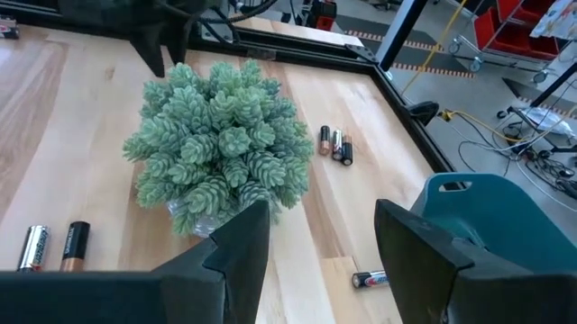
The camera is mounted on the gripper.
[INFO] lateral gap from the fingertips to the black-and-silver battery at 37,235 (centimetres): left by 20.7
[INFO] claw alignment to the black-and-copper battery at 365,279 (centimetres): right by 5.9 and down by 14.3
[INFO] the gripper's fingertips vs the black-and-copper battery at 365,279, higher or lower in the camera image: higher
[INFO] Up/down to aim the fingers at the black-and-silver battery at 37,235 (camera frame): down
